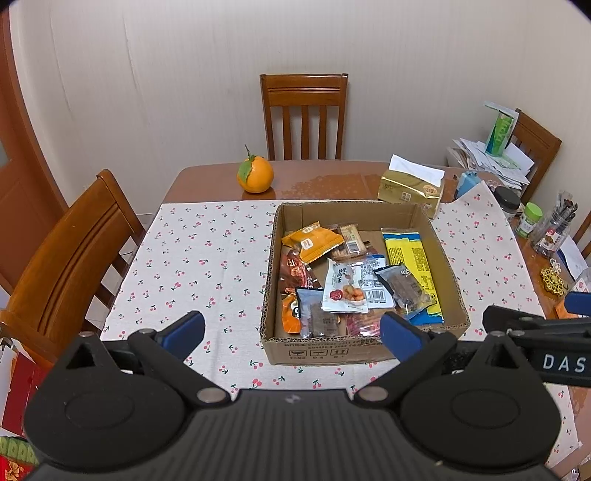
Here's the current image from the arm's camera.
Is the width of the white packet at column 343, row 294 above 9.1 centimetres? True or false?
false
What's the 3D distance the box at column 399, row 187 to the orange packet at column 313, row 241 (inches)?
10 inches
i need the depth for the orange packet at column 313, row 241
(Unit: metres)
0.40 metres
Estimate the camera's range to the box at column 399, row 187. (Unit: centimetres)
51 centimetres
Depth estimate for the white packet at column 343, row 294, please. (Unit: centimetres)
35 centimetres
